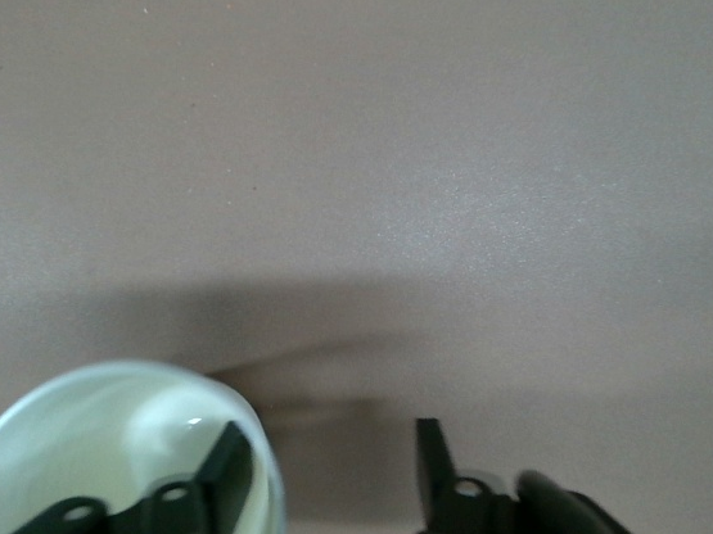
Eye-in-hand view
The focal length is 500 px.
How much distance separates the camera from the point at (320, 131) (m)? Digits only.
0.20
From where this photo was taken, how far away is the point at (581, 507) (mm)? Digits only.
104
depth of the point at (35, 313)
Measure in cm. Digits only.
20
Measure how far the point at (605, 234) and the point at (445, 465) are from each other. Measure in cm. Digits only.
12
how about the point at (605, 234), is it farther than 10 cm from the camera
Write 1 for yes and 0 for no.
1
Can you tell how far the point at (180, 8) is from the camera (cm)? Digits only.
20
